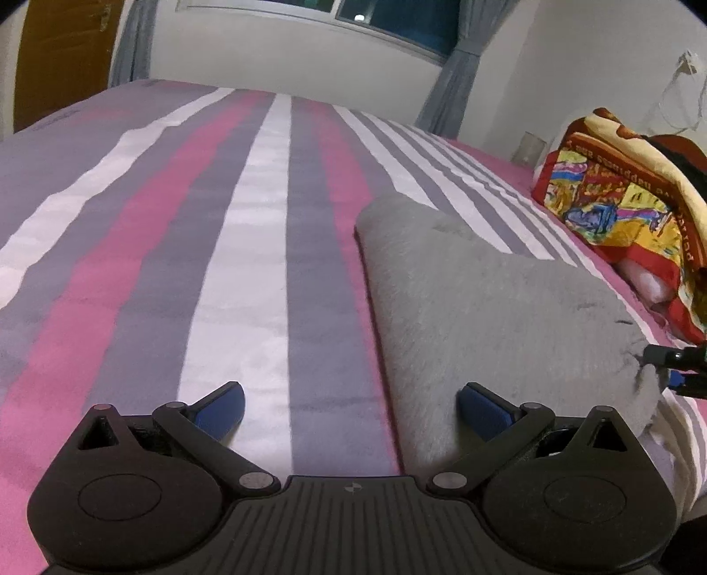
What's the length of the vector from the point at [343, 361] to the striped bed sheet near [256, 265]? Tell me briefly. Around 3.5 inches.
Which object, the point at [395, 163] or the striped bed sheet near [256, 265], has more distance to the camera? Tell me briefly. Looks like the point at [395, 163].
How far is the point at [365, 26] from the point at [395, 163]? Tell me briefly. I get 63.6 inches.
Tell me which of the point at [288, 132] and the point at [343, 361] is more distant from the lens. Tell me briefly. The point at [288, 132] is more distant.
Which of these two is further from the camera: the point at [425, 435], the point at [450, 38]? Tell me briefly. The point at [450, 38] is further.
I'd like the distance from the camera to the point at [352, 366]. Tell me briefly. Approximately 6.7 inches.
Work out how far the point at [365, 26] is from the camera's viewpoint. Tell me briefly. The point at [365, 26] sits about 54.9 inches away.
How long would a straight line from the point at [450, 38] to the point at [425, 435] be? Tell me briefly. Around 89.4 inches, point to point.
